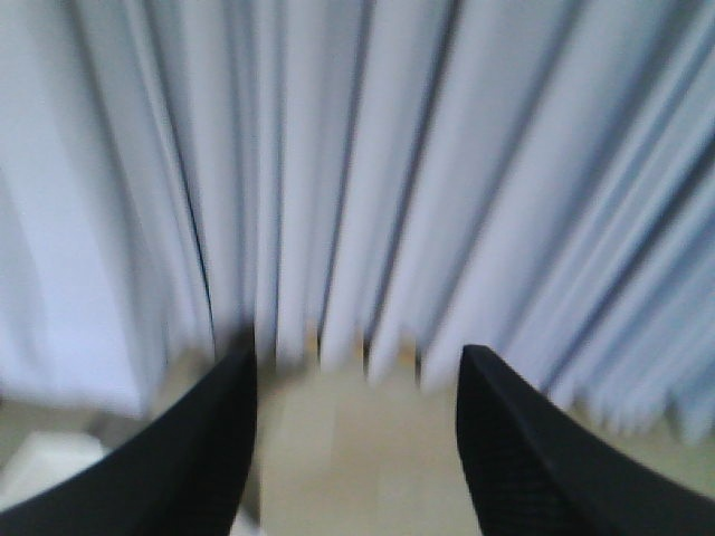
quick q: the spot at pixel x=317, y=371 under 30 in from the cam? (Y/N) N
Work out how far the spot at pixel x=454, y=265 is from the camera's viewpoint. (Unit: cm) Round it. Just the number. 108
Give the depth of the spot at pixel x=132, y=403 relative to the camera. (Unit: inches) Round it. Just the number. 46
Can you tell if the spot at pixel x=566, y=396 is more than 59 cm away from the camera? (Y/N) Y
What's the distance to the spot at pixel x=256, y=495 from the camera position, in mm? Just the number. 1093
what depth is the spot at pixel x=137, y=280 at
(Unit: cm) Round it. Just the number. 95
